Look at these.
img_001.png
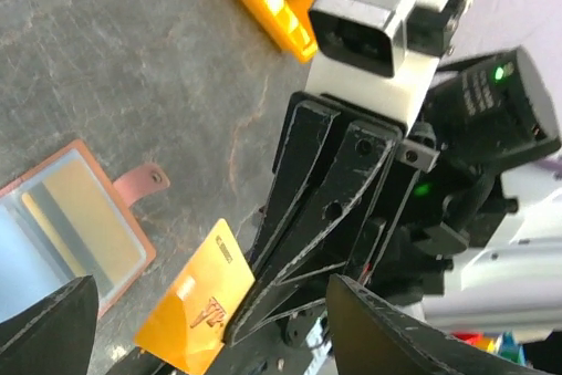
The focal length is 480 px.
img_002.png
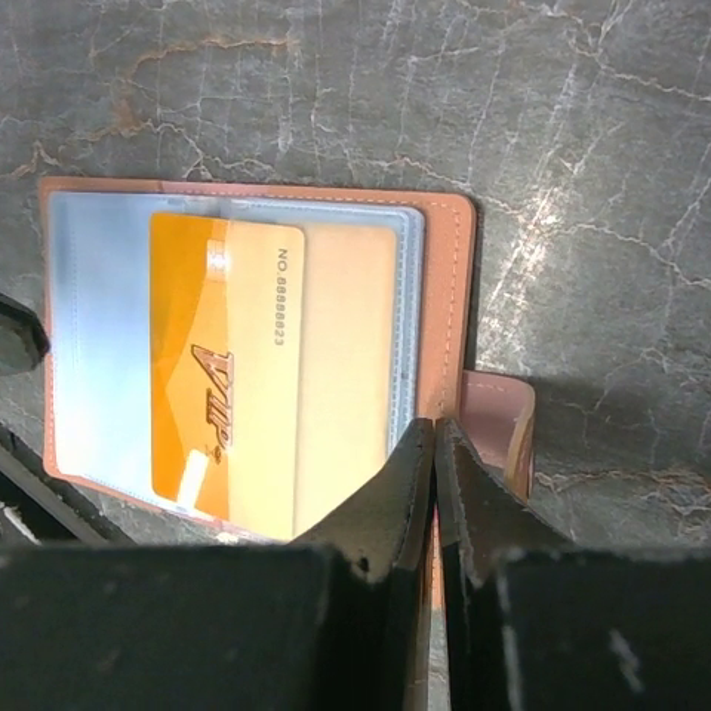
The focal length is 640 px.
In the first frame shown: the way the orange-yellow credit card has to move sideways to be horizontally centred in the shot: right.
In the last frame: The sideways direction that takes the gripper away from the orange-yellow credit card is right.
